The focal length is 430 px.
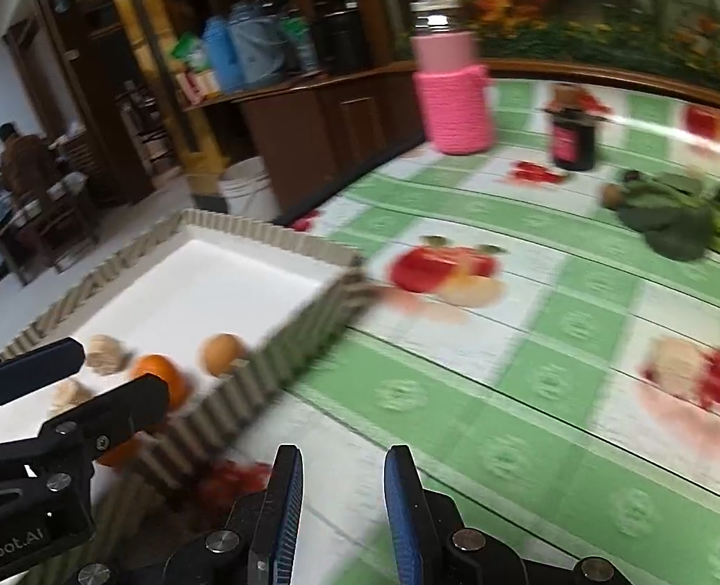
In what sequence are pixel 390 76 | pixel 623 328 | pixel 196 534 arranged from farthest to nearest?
pixel 390 76 → pixel 623 328 → pixel 196 534

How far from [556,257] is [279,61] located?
1480mm

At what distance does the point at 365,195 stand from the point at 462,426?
0.29m

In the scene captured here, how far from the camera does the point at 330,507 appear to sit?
6.98 inches

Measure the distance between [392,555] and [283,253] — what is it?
227mm

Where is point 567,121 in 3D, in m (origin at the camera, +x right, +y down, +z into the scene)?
(0.214, -0.183, 0.379)

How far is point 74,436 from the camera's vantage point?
100 mm

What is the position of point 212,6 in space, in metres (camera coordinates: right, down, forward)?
(-0.694, -1.464, 1.688)

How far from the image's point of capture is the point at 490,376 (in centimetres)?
22.2

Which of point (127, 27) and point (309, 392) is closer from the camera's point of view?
point (309, 392)

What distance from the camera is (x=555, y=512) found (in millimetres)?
153

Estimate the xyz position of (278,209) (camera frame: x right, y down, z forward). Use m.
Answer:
(-0.375, -0.394, 1.944)

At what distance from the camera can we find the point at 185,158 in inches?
86.40

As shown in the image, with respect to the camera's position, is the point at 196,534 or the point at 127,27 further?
the point at 127,27

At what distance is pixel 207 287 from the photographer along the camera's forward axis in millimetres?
332

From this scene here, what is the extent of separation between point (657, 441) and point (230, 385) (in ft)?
0.72

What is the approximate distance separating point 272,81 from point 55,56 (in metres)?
2.67

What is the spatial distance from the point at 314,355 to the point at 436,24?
1.245 feet

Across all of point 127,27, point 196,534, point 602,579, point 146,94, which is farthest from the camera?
point 146,94

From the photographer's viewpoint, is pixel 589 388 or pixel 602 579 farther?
pixel 589 388

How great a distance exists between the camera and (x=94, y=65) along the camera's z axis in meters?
2.73

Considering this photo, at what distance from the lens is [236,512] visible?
0.08 meters

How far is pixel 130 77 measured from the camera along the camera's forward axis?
372.2cm
